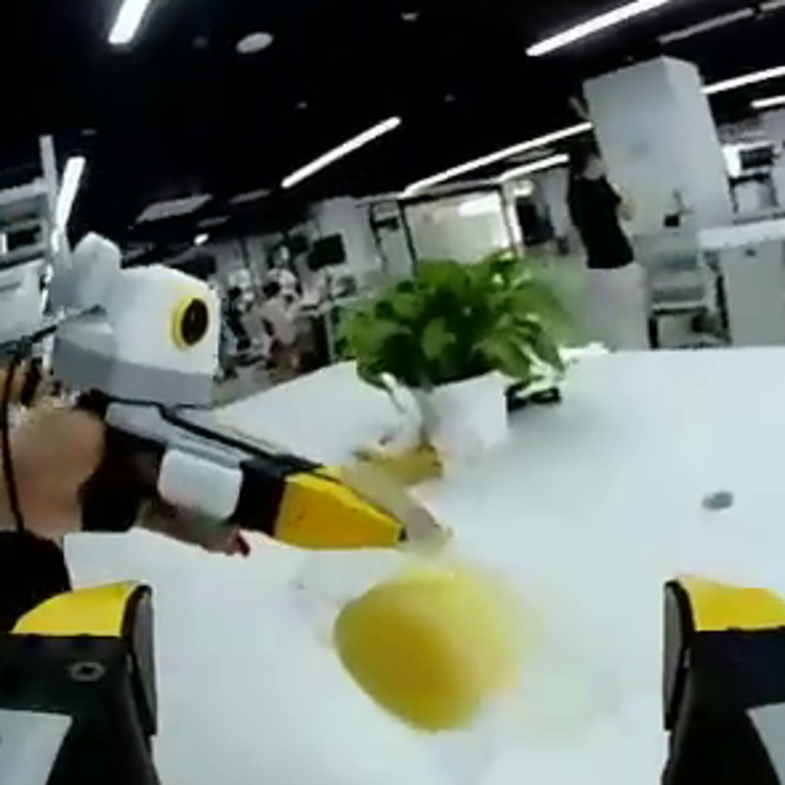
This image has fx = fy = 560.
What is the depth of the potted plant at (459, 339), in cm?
90.7
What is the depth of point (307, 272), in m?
5.571
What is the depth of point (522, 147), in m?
5.208
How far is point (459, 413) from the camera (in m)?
0.878
